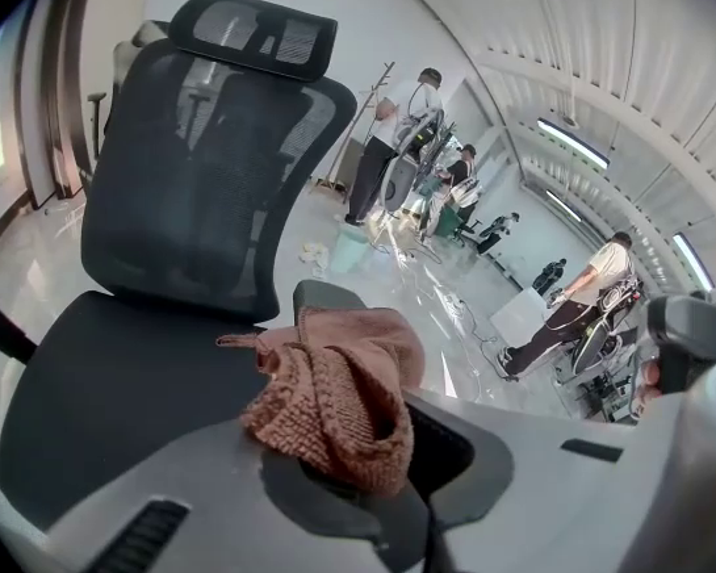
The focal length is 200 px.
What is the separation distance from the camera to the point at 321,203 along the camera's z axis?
2177 mm

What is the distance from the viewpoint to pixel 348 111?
1.175ft

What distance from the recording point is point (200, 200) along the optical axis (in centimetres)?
30.7

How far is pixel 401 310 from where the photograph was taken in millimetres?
1496

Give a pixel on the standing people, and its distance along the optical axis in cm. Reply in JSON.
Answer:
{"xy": [398, 139], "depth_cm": 133.6}

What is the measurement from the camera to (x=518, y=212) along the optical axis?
425.7 centimetres

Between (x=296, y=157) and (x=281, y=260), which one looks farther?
(x=281, y=260)

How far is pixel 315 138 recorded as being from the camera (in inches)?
14.05

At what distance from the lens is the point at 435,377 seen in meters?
1.170

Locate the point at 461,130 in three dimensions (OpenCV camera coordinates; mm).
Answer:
(1854, -2933, 2869)

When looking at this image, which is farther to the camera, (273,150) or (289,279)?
(289,279)

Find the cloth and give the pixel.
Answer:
[340, 404]

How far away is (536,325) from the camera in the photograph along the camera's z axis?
1.920 meters

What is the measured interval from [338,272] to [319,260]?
157 mm

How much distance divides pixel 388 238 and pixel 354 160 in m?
1.173

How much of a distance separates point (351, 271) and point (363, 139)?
6.208ft

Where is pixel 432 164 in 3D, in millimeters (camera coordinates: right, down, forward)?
(1332, -2255, 3187)

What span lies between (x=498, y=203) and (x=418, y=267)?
4.306 meters

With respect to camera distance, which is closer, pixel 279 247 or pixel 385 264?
pixel 279 247
